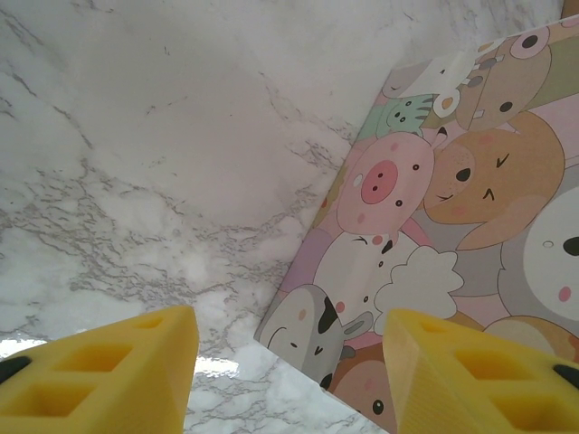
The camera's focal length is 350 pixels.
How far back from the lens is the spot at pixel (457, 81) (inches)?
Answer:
It's roughly 7.9 inches from the lens.
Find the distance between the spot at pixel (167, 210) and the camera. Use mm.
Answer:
168 millimetres, roughly.
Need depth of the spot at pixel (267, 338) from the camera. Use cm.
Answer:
Somewhere near 19.9 centimetres.
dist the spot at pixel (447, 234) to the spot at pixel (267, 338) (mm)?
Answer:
111 millimetres or so.
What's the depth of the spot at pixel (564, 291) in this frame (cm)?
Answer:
The spot at pixel (564, 291) sits about 11.6 centimetres away.
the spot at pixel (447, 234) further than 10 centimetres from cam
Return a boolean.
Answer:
True
